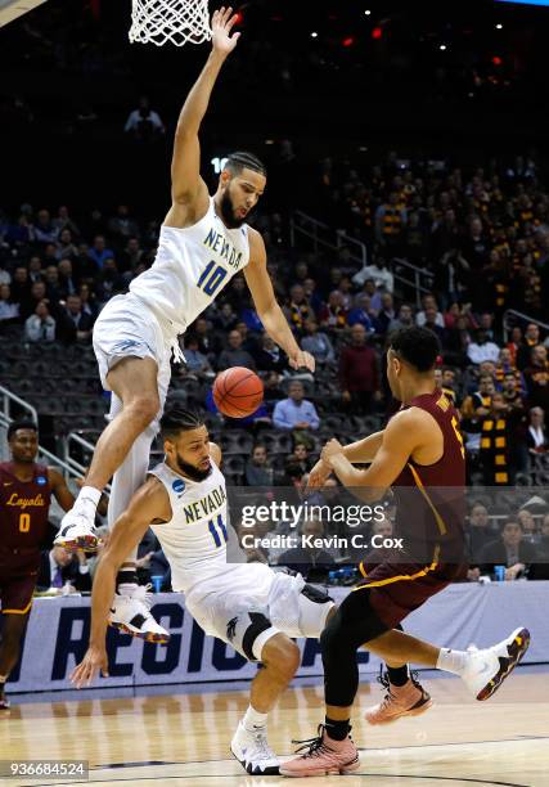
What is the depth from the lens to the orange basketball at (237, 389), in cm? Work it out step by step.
Opposite edges: (237, 366), (237, 419)
Real size across the line of sight ~ 28.1 cm
Size in the image = 419 - 366 = 53 px
Focal length ~ 1350 px
Distance = focal length * real size / size in the image = 1350 * 28.1 / 53 = 715.8 cm
